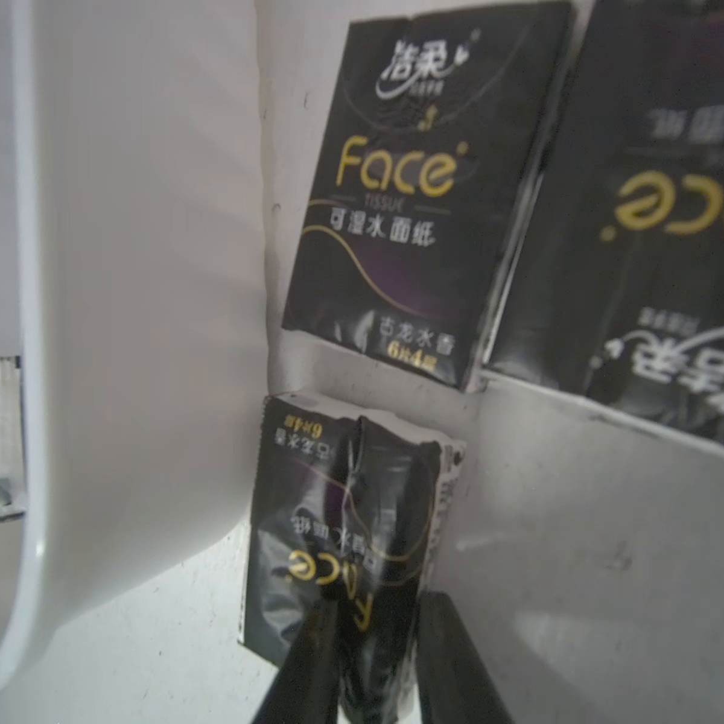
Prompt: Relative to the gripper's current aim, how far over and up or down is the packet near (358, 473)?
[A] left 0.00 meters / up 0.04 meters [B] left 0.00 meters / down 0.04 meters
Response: A

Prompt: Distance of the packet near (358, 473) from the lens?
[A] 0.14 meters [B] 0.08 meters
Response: B

